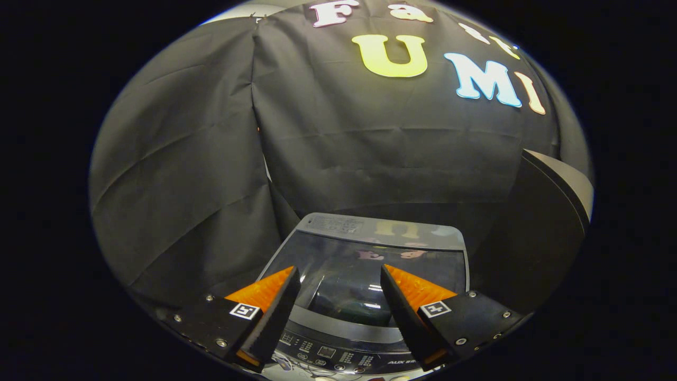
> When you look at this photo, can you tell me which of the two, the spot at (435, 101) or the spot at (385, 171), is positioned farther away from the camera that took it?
the spot at (385, 171)
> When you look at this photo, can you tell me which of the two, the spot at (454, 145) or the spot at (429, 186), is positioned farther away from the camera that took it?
the spot at (429, 186)
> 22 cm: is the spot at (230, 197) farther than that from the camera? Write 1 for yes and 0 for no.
1
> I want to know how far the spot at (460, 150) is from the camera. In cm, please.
43.3 cm
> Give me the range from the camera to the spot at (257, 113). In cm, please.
46.2 cm
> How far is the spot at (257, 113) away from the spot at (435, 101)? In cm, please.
56.0 cm
